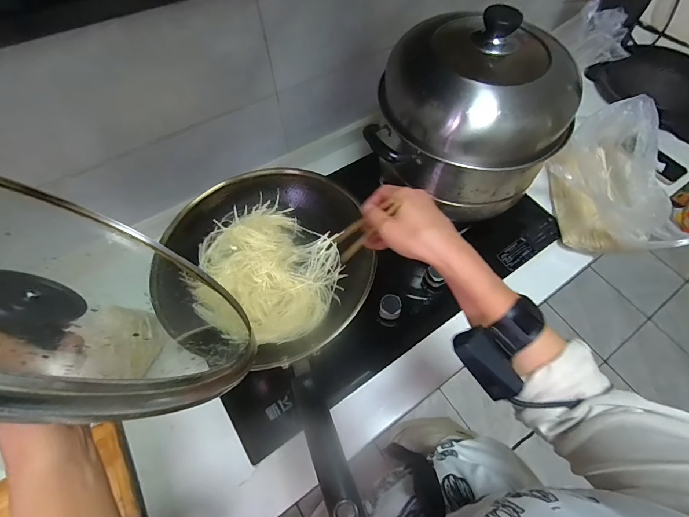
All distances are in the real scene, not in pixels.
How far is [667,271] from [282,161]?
1886 millimetres

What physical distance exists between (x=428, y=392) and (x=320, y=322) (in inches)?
8.52

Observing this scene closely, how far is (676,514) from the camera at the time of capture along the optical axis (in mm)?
196

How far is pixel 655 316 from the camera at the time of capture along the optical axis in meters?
1.526

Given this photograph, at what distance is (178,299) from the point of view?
1.755ft

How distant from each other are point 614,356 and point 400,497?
154.1 centimetres

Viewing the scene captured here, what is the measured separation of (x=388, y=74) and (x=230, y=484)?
2.133 ft

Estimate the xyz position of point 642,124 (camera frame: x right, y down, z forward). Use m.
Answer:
(0.638, -0.287, 0.717)

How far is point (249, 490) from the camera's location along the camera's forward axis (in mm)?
529

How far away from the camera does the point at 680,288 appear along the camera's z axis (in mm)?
1594

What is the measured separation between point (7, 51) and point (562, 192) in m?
0.954

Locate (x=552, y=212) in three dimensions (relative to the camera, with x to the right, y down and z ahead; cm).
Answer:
(45.0, -10.0, 74.1)

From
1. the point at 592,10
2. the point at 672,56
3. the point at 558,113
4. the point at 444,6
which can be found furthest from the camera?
the point at 672,56

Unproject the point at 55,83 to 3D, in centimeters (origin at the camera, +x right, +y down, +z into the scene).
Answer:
(-39.5, -24.1, 49.7)

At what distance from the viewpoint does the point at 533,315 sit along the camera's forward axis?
0.323 meters

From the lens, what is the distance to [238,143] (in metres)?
0.712

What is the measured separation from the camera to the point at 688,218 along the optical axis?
1.788 meters

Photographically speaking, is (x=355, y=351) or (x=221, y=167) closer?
(x=355, y=351)

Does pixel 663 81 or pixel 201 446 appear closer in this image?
pixel 201 446

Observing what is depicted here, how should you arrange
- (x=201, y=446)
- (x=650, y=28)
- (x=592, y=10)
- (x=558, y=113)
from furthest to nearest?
1. (x=650, y=28)
2. (x=592, y=10)
3. (x=201, y=446)
4. (x=558, y=113)

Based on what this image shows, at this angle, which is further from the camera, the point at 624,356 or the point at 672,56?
the point at 624,356

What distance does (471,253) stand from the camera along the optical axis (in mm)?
342

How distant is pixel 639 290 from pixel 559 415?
1709mm
